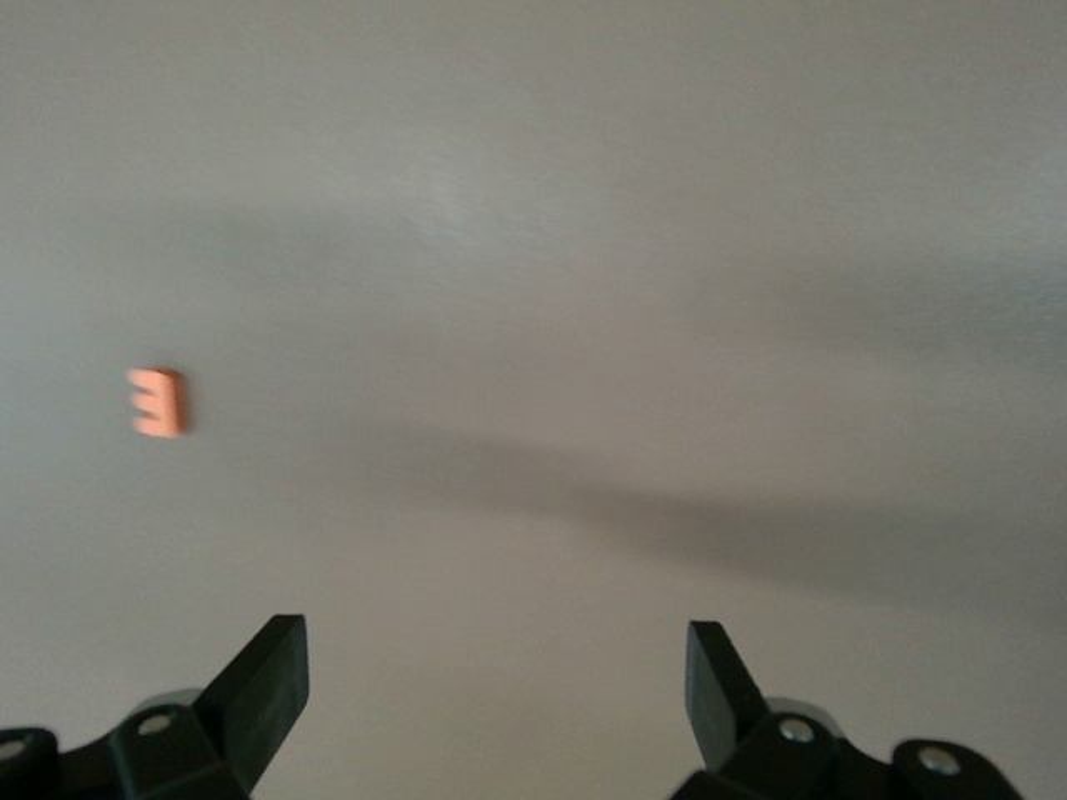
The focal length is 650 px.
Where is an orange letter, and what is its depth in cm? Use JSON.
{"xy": [160, 399], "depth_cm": 30.1}
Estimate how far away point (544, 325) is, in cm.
25.1
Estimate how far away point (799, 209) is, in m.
0.22
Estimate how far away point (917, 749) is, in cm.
9.8
